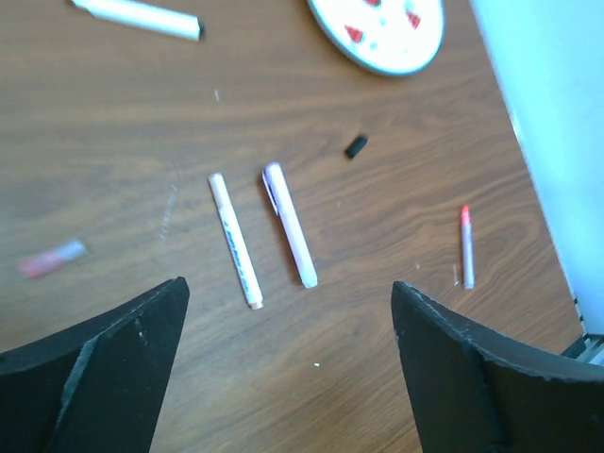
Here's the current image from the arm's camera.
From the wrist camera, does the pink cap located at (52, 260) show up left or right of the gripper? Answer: Left.
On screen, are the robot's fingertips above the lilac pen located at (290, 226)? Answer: No.
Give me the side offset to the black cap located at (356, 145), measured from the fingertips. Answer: Right 62 millimeters.
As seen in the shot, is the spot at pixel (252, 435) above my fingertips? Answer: No.
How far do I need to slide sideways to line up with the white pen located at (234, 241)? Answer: Left 55 millimeters.
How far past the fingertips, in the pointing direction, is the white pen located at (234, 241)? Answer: 126 millimeters.
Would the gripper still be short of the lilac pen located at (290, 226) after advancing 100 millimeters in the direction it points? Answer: Yes.
